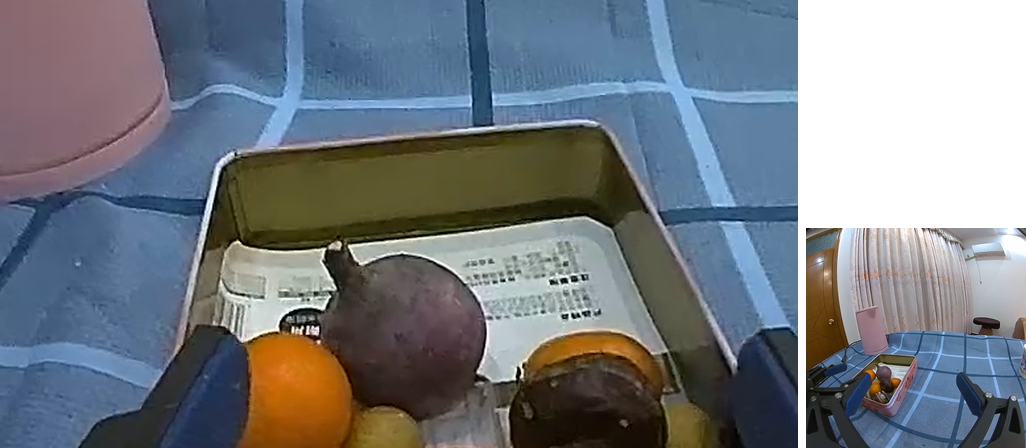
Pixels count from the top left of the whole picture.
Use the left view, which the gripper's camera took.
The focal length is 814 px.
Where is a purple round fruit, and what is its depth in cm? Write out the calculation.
Location: (408, 332)
Edge pixels: (322, 322), (484, 347)
Size in pixels = √((484 − 322)² + (347 − 322)²) = 164 px
Real size ≈ 4.8 cm
Distance = focal length × real size / size in pixels = 814 × 4.8 / 164 = 23.8 cm
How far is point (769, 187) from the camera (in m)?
0.35
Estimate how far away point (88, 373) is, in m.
0.24
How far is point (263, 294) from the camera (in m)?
0.29
